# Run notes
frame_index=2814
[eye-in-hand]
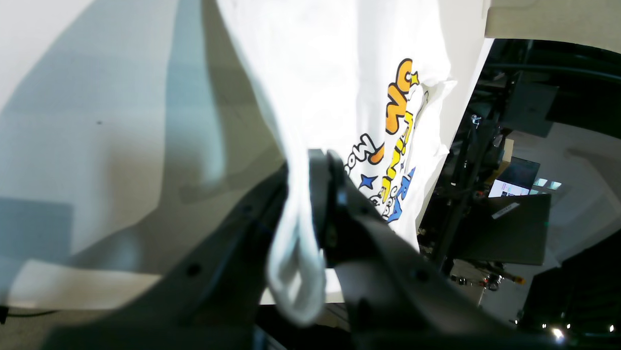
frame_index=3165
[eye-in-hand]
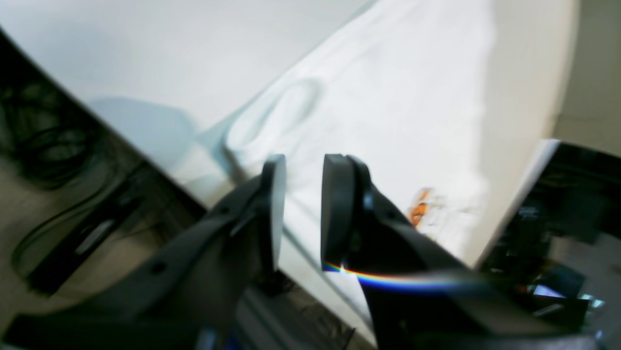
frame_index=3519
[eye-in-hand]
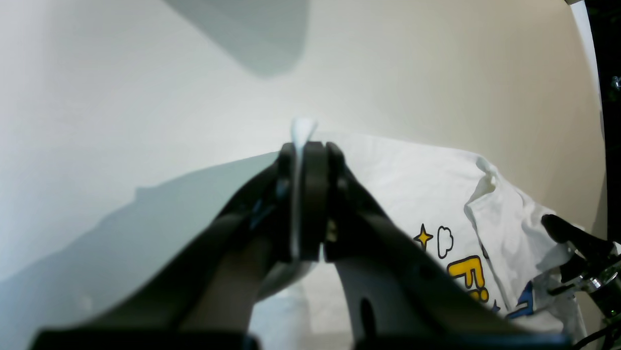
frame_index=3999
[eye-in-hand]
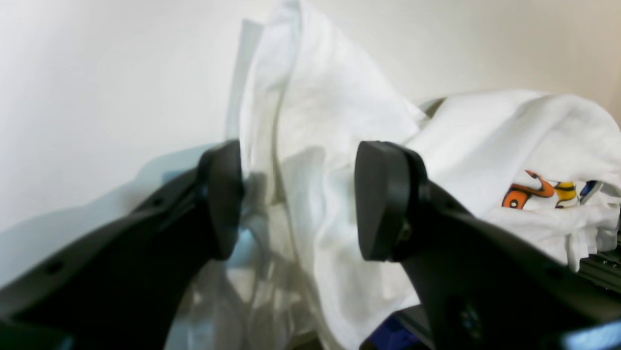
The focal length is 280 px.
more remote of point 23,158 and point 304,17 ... point 304,17
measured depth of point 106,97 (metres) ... 0.09
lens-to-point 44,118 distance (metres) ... 0.09
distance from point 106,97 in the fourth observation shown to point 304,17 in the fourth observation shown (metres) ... 0.08
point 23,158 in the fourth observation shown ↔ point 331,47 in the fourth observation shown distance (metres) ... 0.12
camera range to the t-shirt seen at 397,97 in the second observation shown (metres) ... 0.27
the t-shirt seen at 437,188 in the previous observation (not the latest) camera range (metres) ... 0.34
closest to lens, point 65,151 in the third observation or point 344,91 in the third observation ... point 65,151 in the third observation
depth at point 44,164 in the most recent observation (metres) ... 0.09
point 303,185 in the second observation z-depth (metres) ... 0.22
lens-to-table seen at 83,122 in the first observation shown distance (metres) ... 0.11
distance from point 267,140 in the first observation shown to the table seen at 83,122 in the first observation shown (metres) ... 0.10
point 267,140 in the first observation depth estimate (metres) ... 0.19
